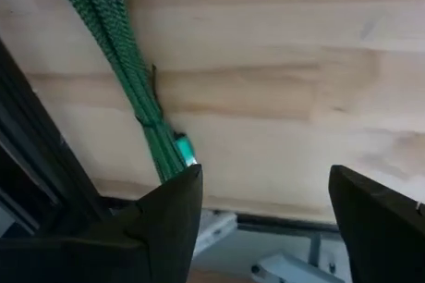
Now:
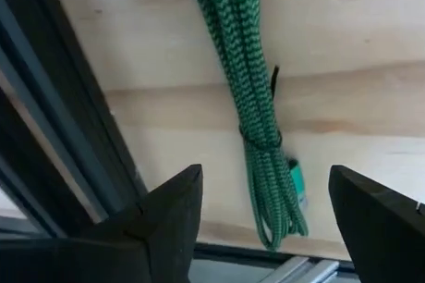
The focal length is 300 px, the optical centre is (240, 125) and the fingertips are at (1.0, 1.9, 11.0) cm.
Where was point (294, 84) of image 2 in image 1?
[170, 76]
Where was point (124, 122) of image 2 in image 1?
[46, 98]
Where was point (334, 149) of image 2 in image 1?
[210, 125]
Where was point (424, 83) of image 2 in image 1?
[262, 81]
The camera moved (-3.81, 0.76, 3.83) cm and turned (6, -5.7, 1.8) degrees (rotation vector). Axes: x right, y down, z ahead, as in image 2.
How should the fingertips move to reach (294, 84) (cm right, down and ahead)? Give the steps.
Same point in image 1: (170, 76)
Lens distortion: small
With the camera's turn undone = (170, 76) rotated by (-6, 5.7, -1.8) degrees = (201, 110)
Shift in x = 201 - 294 = -93 px
Pixels from centre = 201 - 240 = -39 px
Depth = (focal length · move right - pixels from centre · move ahead) / shift = (300 · (-3.81) - (-39) · 3.83) / (-93) = (-1143 - (-149.37)) / (-93) = -993.63 / (-93) = 10.7 cm
Right of the camera = (x - centre x) · depth / focal length = (294 - 240) · 10.7 / 300 = 1.9 cm
Down from the camera = (y - centre y) · depth / focal length = (84 - 125) · 10.7 / 300 = -1.5 cm
Offset = (right, down, depth) - fingertips = (1.9, -1.5, 10.7) - (1.0, 1.9, 11.0) = (0.9, -3.4, -0.3) cm
Between the fingers? no
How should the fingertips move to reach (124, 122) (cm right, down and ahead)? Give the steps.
Same point in image 1: (46, 98)
Lens distortion: small
With the camera's turn undone = (46, 98) rotated by (-6, 5.7, -1.8) degrees = (86, 135)
Shift in x = 86 - 124 = -38 px
Pixels from centre = 86 - 240 = -154 px
Depth = (focal length · move right - pixels from centre · move ahead) / shift = (300 · (-3.81) - (-154) · 3.83) / (-38) = (-1143 - (-589.82)) / (-38) = -553.18 / (-38) = 14.6 cm
Right of the camera = (x - centre x) · depth / focal length = (124 - 240) · 14.6 / 300 = -5.6 cm
Down from the camera = (y - centre y) · depth / focal length = (122 - 125) · 14.6 / 300 = -0.1 cm
Offset = (right, down, depth) - fingertips = (-5.6, -0.1, 14.6) - (1.0, 1.9, 11.0) = (-6.6, -2.0, 3.6) cm
Between the fingers? no
